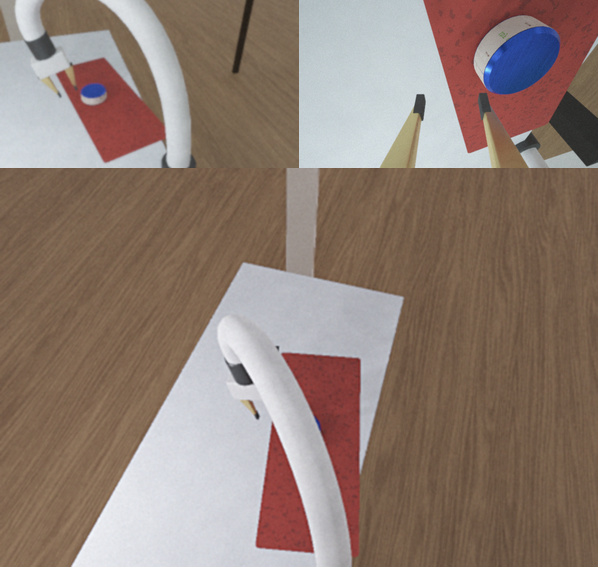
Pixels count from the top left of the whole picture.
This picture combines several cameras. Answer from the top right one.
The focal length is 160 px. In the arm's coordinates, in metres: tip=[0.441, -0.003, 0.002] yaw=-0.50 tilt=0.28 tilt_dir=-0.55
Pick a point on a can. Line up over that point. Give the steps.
Can: at (515, 54)
Where the gripper would land: (440, 67)
Offset right in the image: about 0.065 m
Offset up in the image: about 0.027 m
Image right, in the arm's axes = (cos(yaw), sin(yaw)) = (cos(-0.50), sin(-0.50)) = (0.878, -0.479)
Image up, in the arm's axes = (-sin(yaw), cos(yaw)) = (0.479, 0.878)
Move = offset right * image right + offset up * image up = 0.065 * (0.878, -0.479) + 0.027 * (0.479, 0.878) = (0.070, -0.007) m
Target = tip + move = (0.441, -0.003) + (0.070, -0.007) = (0.511, -0.010) m
Distance to move = sqrt(0.070^2 + (-0.007)^2) = 0.070 m
Lined up already (within 0.02 m)? 0.070 >= 0.02, so no
